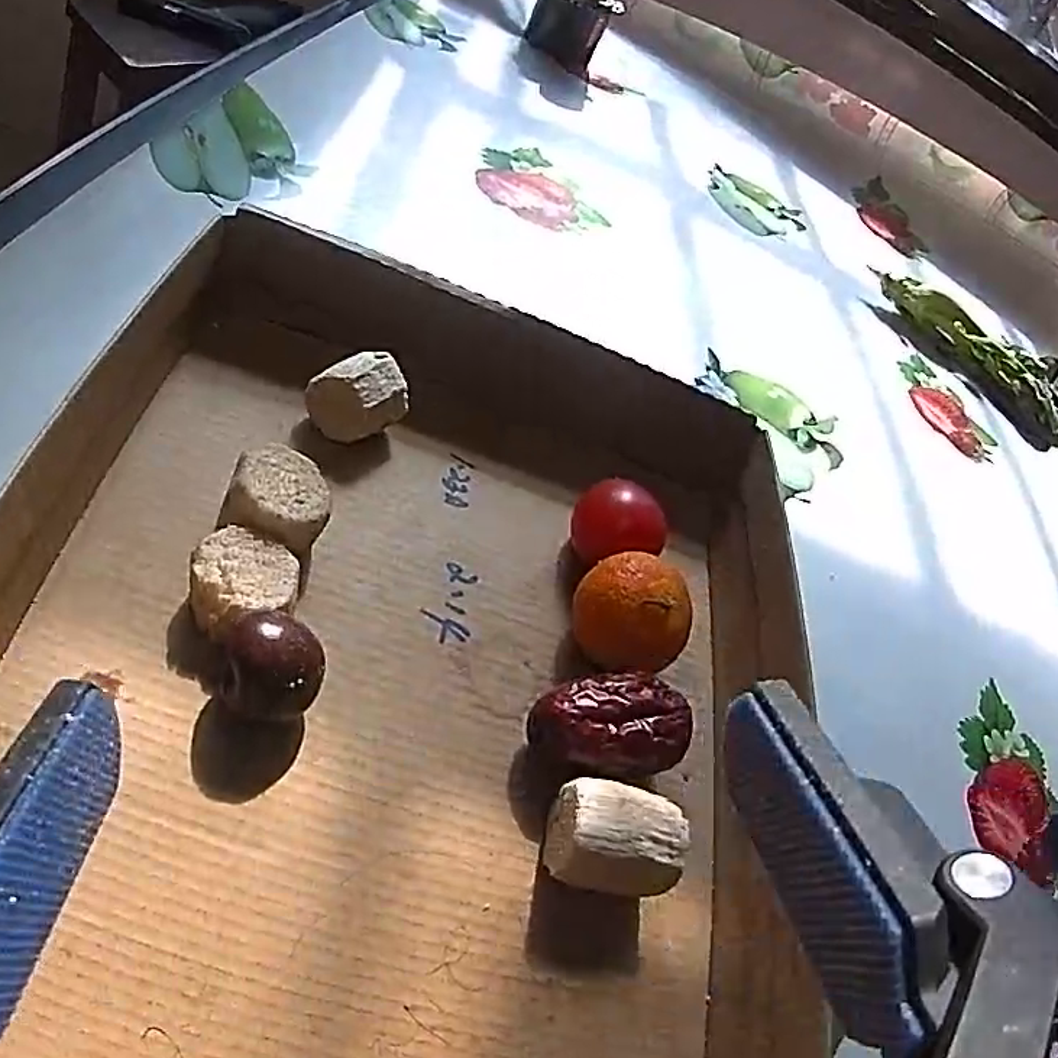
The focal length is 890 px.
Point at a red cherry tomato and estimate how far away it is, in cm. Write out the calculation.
Location: (615, 513)
Opposite edges: (571, 525), (662, 511)
Apparent span = √((662 - 571)² + (525 - 511)²) = 92 px
Actual span ≈ 2.9 cm
Distance from the camera = focal length · actual span / apparent span = 890 · 2.9 / 92 = 28.1 cm
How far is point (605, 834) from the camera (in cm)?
18.5
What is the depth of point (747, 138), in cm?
65.4
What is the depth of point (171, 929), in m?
0.163
